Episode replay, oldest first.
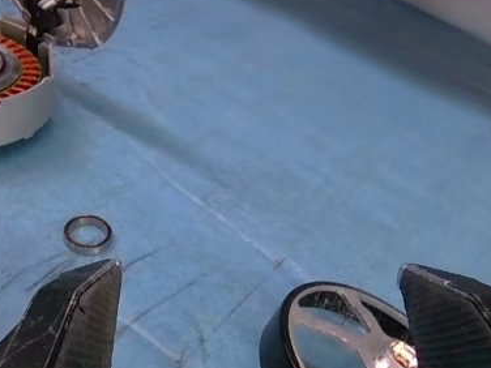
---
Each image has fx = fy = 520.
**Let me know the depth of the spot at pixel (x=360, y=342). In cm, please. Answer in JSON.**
{"value_cm": 18.3}

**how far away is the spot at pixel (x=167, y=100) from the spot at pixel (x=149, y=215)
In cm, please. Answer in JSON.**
{"value_cm": 10.2}

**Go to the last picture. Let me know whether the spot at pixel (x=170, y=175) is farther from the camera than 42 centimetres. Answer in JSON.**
{"value": false}

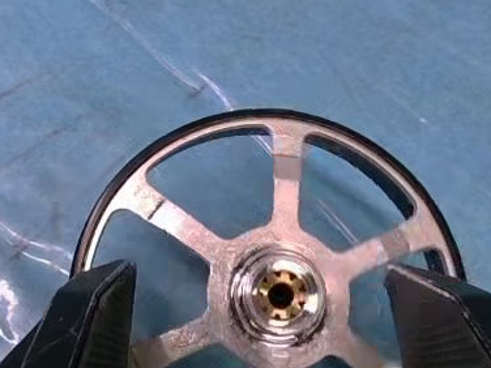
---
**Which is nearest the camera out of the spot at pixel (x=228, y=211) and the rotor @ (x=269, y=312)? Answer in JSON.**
{"value": "rotor @ (x=269, y=312)"}

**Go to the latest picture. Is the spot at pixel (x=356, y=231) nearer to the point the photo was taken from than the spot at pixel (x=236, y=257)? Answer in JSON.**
{"value": false}

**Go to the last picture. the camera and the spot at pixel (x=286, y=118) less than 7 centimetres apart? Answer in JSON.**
{"value": false}

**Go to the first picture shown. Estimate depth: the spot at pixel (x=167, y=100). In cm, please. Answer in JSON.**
{"value_cm": 30.9}

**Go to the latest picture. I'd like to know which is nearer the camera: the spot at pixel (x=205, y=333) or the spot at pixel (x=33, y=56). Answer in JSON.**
{"value": "spot at pixel (x=205, y=333)"}

